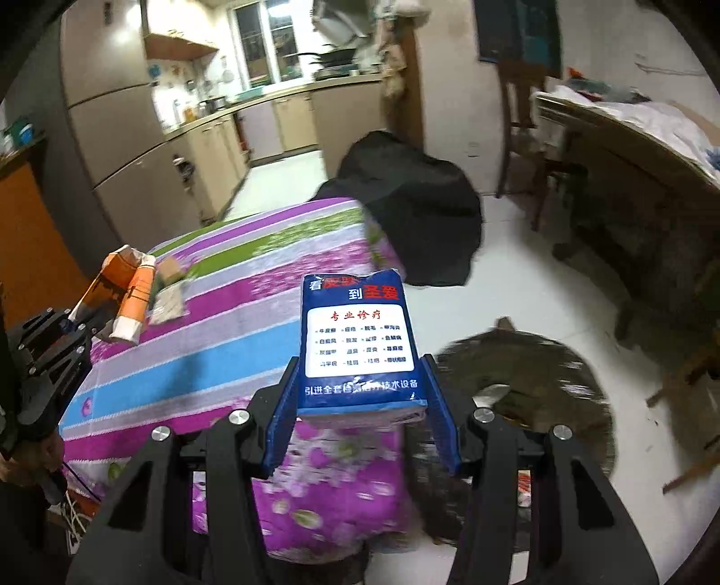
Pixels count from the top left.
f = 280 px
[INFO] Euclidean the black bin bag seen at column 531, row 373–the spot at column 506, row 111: 157.1 cm.
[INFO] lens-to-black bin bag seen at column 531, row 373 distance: 29.3 cm.
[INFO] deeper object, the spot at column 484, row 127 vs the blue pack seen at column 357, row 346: The spot at column 484, row 127.
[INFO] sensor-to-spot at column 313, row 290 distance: 13.0 cm.
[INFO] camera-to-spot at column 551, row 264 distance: 105.4 cm.
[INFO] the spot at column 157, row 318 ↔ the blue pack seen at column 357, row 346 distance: 40.8 cm.
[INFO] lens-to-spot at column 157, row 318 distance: 35.5 cm.
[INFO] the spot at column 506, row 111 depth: 116.2 cm.
